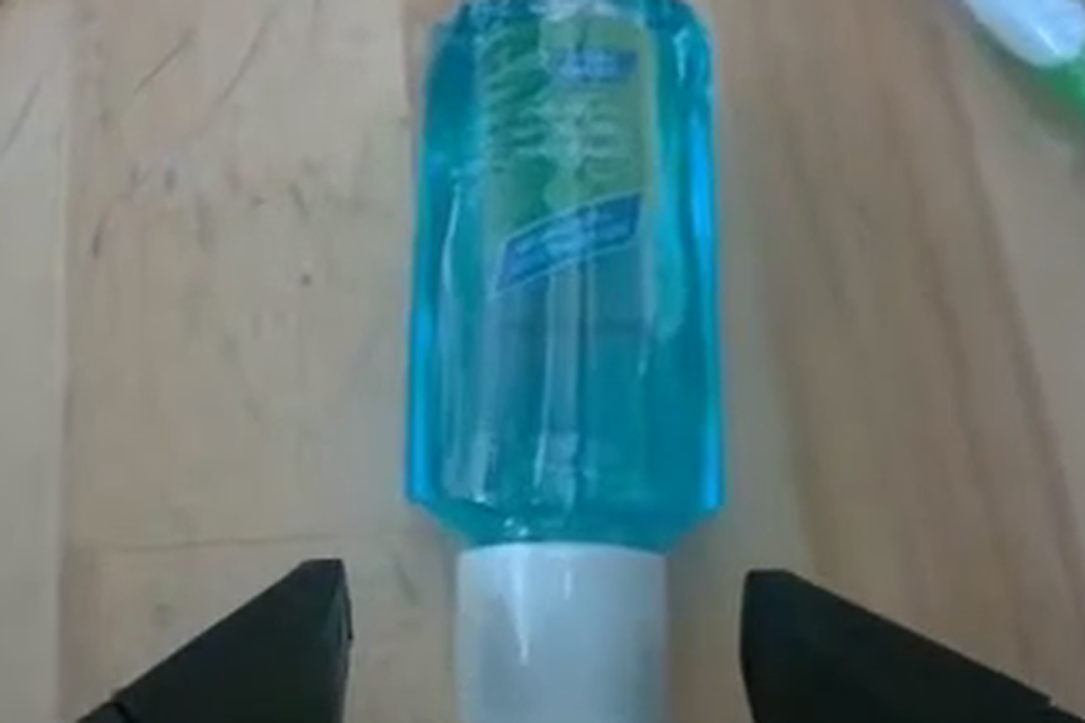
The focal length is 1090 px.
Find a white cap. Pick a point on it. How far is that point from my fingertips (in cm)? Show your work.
Where the fingertips would meet: at (548, 612), depth: about 11.0 cm
White cap: at (560, 637), depth: about 11.4 cm
Ahead = object depth - fingertip depth = 11.4 - 11.0 = 0.4 cm
Right of the fingertips: about 0.2 cm
Down from the fingertips: about 0.3 cm
Distance = sqrt(ahead^2 + right^2 + down^2) = sqrt(0.4^2 + 0.2^2 + 0.3^2) = 0.5 cm
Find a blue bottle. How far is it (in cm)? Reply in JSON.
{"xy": [560, 279], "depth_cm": 11.9}
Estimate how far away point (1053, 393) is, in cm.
13.5
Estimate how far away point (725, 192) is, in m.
0.143
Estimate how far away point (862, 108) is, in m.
0.147
